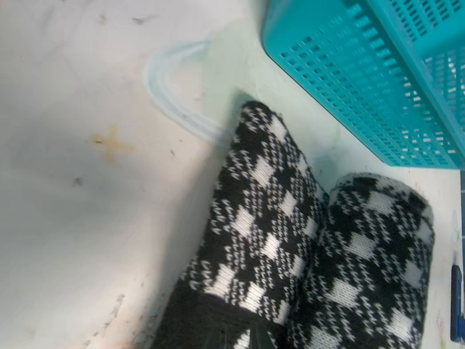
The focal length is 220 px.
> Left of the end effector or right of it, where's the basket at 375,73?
Right.
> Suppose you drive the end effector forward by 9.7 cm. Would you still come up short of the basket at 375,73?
Yes.
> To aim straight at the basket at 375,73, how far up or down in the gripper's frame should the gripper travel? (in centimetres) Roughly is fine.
Up by 9 cm.
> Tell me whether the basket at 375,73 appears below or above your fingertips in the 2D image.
Above.
